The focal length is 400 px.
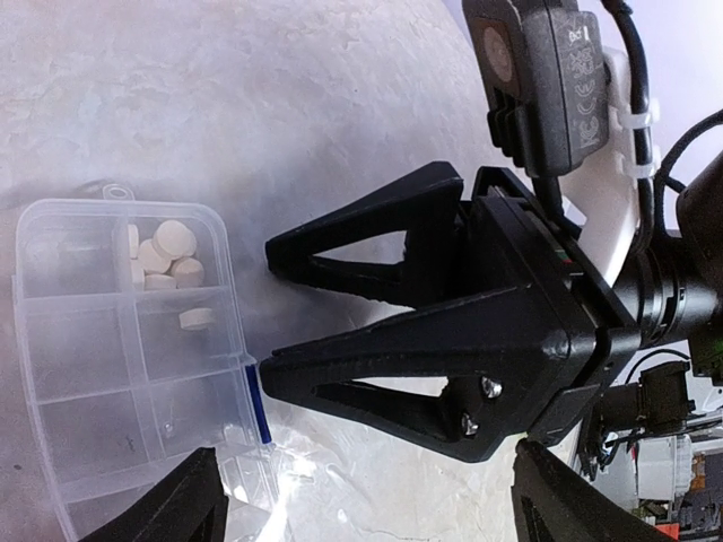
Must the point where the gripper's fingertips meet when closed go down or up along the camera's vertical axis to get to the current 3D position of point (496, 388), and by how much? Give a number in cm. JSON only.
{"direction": "up", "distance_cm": 2.0}

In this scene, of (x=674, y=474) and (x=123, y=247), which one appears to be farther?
(x=674, y=474)

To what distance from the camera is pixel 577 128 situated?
83 mm

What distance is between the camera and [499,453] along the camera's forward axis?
0.250 meters

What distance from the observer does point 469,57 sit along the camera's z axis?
0.458 metres

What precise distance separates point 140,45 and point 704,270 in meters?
0.250

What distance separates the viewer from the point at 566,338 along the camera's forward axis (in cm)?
8.4

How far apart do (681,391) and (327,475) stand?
17.75 inches

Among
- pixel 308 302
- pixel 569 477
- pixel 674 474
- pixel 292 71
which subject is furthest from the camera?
pixel 674 474

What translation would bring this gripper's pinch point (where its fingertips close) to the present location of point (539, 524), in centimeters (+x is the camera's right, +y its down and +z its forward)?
(4.2, 1.1, -1.7)

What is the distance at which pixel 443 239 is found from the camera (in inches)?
5.88

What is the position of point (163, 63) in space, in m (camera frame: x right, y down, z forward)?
(-0.085, -0.088, 0.139)

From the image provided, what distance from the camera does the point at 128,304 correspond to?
112mm

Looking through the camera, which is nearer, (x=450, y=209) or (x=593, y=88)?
(x=593, y=88)

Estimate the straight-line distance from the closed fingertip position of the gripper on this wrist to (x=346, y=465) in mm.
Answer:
70

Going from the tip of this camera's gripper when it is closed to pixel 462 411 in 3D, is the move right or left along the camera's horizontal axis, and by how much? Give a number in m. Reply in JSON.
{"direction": "right", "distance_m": 0.029}

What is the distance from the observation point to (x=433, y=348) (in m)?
0.095

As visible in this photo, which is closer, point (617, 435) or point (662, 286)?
point (662, 286)

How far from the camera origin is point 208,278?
0.136 metres

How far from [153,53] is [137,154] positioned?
0.052 m

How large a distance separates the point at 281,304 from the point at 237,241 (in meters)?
0.030

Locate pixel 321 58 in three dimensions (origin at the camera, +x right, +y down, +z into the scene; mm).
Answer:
(-25, -131, 220)

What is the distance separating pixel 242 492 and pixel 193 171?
0.120 meters

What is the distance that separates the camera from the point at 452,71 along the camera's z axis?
385mm

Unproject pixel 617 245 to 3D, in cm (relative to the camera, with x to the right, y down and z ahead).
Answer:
(7.5, -0.8, 10.1)

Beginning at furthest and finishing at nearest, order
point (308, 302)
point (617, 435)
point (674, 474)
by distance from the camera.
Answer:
point (674, 474) > point (617, 435) > point (308, 302)
